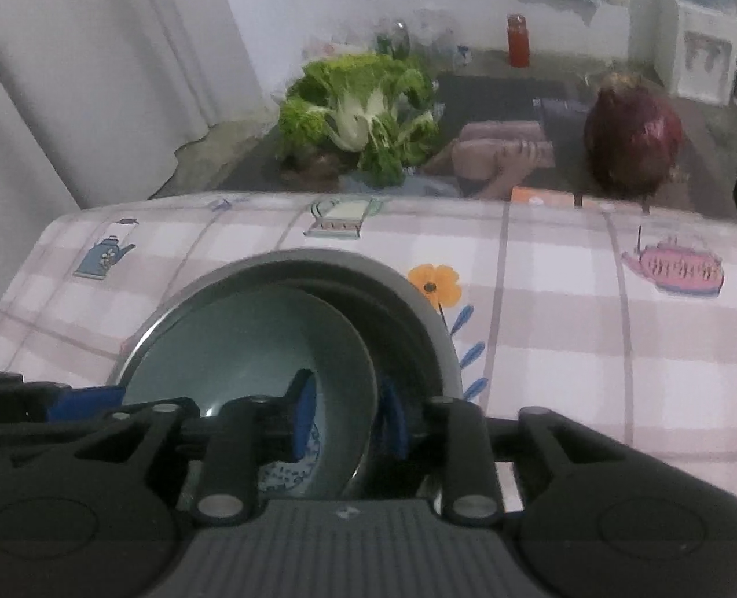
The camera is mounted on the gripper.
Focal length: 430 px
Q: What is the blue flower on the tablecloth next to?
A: The flower is orange, not blue; it's beside the bowls.
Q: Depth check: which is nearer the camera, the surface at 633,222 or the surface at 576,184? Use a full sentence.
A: Comparing how far the surface at 633,222 and the surface at 576,184 are from the camera, the nearer is the surface at 633,222.
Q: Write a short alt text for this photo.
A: Robot gripper over nested bowls on a checked tablecloth
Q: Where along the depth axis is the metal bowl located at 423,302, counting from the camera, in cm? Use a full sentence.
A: In camera coordinates, the metal bowl located at 423,302 has a depth of 16.6 cm.
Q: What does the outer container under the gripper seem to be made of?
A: Shiny metal
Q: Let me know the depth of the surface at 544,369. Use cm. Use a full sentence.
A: The surface at 544,369 sits 19.9 cm from the camera.
